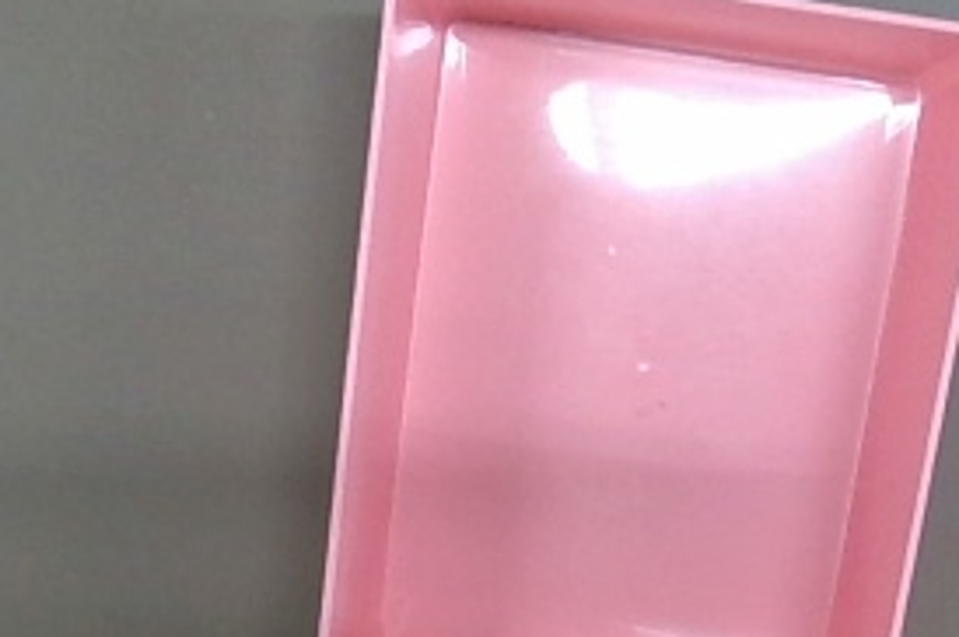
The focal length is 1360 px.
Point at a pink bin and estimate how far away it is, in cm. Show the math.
Location: (670, 215)
Edges: (352, 336), (938, 419)
Span in the image = √((938 - 352)² + (419 - 336)²) = 592 px
Actual span ≈ 24.6 cm
Distance from the camera = focal length · actual span / span in the image = 1360 · 24.6 / 592 = 56.5 cm
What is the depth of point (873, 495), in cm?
62.3
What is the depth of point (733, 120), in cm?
61.7
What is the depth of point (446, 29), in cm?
60.8
